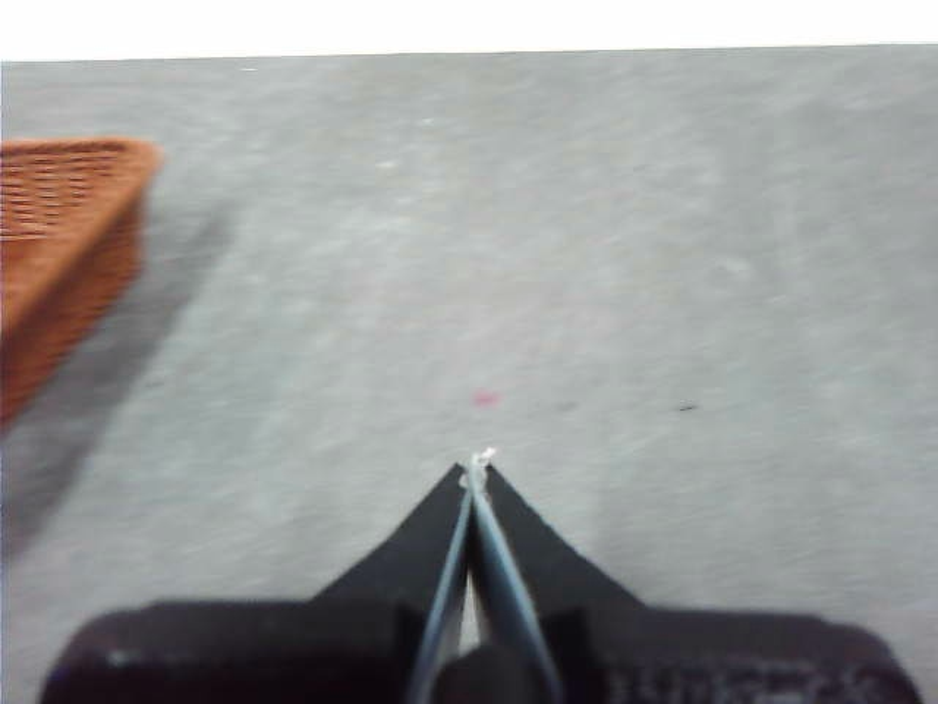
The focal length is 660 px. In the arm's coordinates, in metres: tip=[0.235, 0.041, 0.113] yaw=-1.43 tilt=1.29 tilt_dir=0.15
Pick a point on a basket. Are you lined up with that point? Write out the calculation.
Basket: at (69, 191)
Spot straight below the gripper: below the picture
Offset right in the picture ≈ -0.241 m
Offset up in the picture ≈ 0.273 m
Picture right, in the arm's axes = (cos(yaw), sin(yaw)) = (cos(-1.43), sin(-1.43)) = (0.140, -0.990)
Picture up, in the arm's axes = (-sin(yaw), cos(yaw)) = (0.990, 0.140)
Move = offset right × picture right + offset up × picture up = -0.241 × (0.140, -0.990) + 0.273 × (0.990, 0.140) = (0.237, 0.277) m
New position = tip + move = (0.235, 0.041) + (0.237, 0.277) = (0.472, 0.318) m
Length of the move = √(0.237² + 0.277²) = 0.365 m
Lined up (within 0.02 m)? 0.365 ≥ 0.02, so no
